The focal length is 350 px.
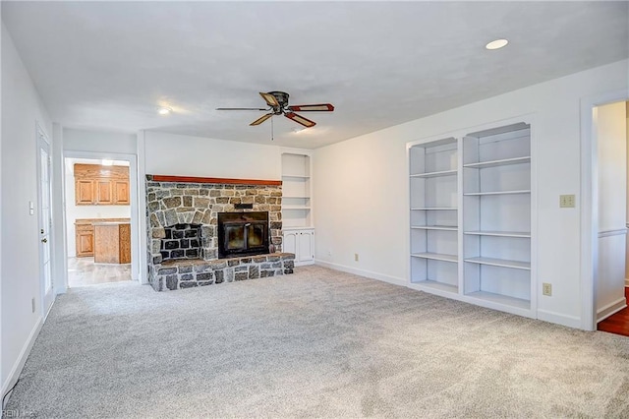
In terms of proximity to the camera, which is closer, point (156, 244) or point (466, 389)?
point (466, 389)

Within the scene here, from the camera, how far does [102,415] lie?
81.7 inches

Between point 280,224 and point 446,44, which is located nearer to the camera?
point 446,44

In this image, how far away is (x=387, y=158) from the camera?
557cm

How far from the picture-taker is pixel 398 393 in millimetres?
2256

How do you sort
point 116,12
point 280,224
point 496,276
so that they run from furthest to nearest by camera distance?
point 280,224 > point 496,276 > point 116,12

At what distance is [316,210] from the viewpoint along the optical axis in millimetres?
7324

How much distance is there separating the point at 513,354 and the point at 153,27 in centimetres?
365

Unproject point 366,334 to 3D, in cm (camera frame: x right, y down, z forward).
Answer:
(48, 117, 329)

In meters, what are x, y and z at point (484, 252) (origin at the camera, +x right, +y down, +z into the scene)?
(2.22, 0.56, 4.62)

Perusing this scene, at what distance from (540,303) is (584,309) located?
0.40 meters

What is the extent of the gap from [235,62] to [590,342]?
153 inches

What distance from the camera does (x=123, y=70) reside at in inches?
125

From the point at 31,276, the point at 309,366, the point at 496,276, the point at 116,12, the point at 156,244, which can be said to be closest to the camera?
the point at 116,12

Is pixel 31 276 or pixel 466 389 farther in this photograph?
pixel 31 276

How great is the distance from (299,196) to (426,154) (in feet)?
9.88

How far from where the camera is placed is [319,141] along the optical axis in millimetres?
6461

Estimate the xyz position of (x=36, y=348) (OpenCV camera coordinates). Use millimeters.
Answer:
(-2430, 1217, 3086)

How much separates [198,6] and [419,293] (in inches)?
164

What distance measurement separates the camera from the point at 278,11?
2258 millimetres

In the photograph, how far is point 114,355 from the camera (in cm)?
293

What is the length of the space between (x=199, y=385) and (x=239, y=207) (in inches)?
162

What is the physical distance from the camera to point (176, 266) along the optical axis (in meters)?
5.31
